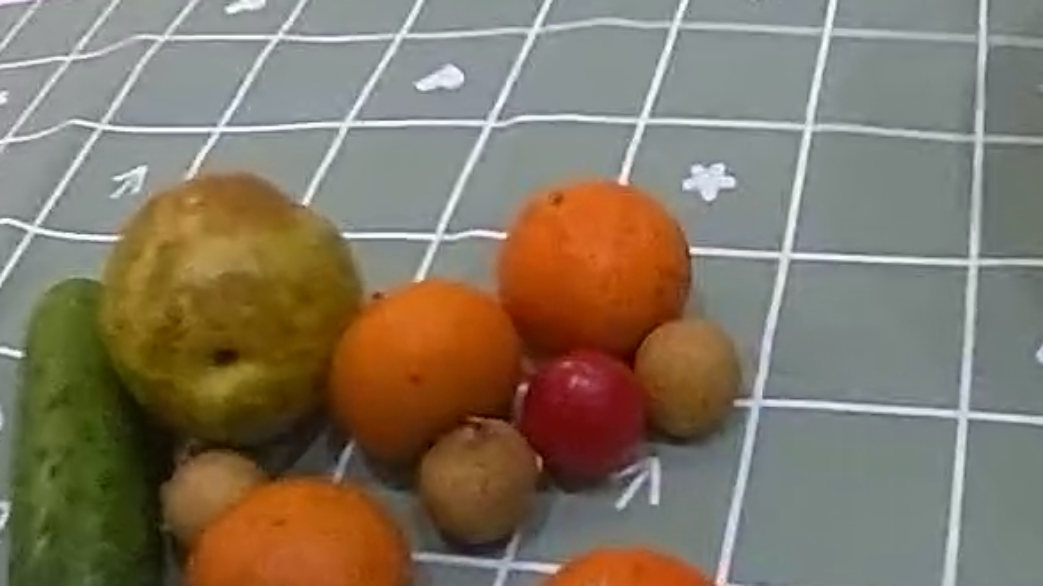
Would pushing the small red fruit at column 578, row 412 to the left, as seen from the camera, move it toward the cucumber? yes
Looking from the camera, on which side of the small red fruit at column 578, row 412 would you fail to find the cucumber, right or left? right
